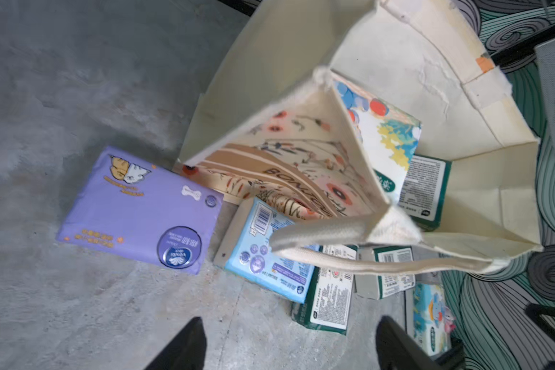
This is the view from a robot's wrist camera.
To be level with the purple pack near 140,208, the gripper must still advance sixteen centimetres.
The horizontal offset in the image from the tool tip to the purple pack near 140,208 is sixteen centimetres left.
